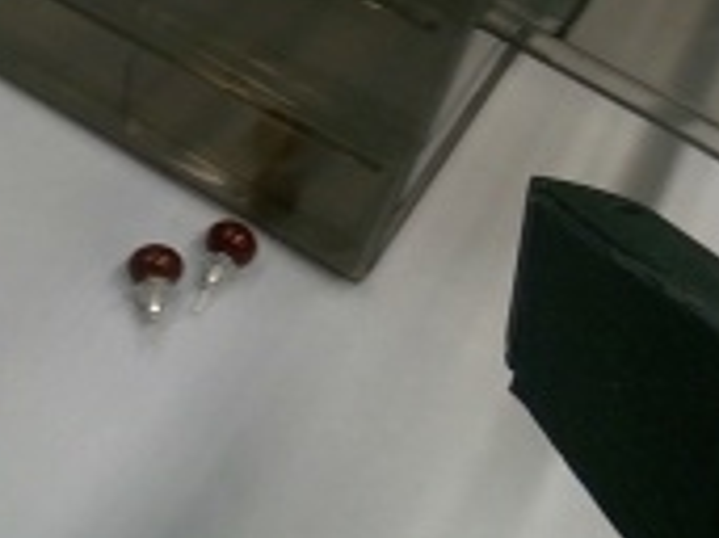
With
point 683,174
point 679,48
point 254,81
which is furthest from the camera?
point 683,174

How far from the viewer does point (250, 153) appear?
186 mm

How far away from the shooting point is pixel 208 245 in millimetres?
187

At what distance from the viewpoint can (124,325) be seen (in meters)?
0.179

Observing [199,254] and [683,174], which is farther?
[683,174]

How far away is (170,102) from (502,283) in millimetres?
83

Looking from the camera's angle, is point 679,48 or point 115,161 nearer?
point 679,48

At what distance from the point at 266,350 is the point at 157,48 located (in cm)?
6.5

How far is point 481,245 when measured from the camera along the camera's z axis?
0.217 meters

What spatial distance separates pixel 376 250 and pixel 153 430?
0.191 feet

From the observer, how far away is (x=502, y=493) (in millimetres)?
183

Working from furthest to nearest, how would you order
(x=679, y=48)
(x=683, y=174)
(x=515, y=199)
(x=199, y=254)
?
1. (x=683, y=174)
2. (x=515, y=199)
3. (x=199, y=254)
4. (x=679, y=48)

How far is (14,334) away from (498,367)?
0.098 m

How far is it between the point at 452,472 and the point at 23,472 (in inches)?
3.13

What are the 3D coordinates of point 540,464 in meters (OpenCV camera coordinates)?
(0.033, 0.037, 0.189)

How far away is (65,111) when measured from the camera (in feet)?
0.670

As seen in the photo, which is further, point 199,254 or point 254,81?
point 199,254

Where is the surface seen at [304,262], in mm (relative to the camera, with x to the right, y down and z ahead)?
(-12, -2, 201)

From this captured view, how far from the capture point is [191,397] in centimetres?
17.5

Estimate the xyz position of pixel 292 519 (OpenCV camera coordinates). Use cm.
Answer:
(-1.3, 4.4, 16.8)

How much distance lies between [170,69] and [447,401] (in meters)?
0.086

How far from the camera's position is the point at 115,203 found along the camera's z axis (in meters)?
0.196

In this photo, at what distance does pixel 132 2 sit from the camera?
17.1 centimetres
